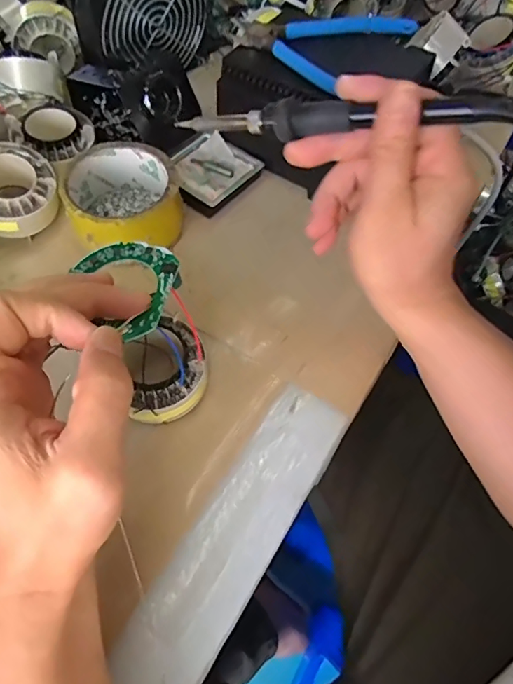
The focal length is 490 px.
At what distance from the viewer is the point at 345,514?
509 mm

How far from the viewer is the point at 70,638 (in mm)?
199

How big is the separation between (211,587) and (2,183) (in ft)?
1.043

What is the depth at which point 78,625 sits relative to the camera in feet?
0.669

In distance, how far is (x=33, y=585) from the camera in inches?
7.55

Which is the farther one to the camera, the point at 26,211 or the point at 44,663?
the point at 26,211

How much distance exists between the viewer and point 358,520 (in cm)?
50.4

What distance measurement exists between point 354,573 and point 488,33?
1.853 ft

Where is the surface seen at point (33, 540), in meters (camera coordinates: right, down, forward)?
(-0.086, 0.077, 0.188)

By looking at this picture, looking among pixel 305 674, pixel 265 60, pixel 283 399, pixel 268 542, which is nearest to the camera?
pixel 268 542

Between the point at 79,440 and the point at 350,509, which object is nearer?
the point at 79,440

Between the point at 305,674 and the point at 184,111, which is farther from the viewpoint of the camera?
the point at 305,674

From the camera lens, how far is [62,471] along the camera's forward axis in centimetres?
17.6

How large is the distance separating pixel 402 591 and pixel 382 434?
0.147 metres

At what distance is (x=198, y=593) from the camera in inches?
11.14

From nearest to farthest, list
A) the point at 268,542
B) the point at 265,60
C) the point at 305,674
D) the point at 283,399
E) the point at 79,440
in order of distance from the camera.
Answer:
the point at 79,440
the point at 268,542
the point at 283,399
the point at 265,60
the point at 305,674

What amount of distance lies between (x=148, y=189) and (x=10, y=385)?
26.9cm

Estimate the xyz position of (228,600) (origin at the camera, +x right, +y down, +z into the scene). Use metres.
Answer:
(-0.016, 0.149, 0.281)

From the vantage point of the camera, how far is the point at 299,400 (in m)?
0.335

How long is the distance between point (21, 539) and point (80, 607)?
0.043 metres

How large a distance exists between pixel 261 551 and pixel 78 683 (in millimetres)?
124

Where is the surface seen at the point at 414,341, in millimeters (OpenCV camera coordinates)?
(100, 0, 308)

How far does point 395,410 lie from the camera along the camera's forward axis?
1.597ft
